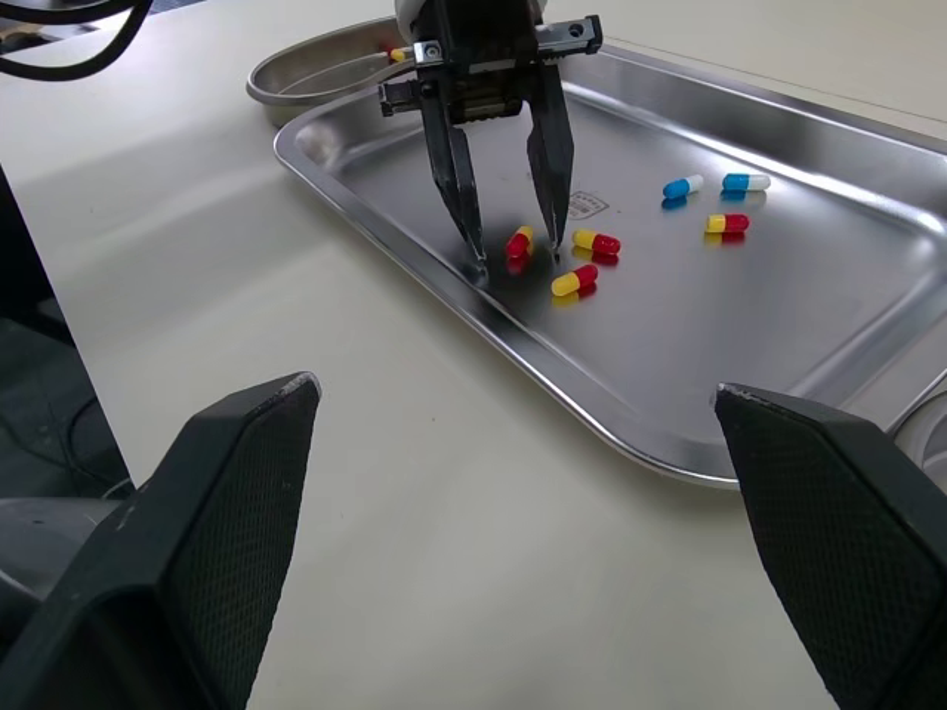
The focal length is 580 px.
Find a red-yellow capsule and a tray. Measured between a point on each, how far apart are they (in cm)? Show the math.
Red-yellow capsule: at (589, 240), depth ≈ 24.4 cm
Tray: at (823, 309), depth ≈ 20.5 cm
Offset in the image plane ≈ 8.3 cm
Depth offset = 24.4 − 20.5 = 3.9 cm
Distance = √(offset in the image plane² + depth offset²) = √(8.3² + 3.9²) = 9.2 cm
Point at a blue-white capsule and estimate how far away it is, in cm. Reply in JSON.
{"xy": [678, 188], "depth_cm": 26.1}
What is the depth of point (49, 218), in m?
0.328
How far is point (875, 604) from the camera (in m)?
0.064
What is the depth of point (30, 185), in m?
0.361
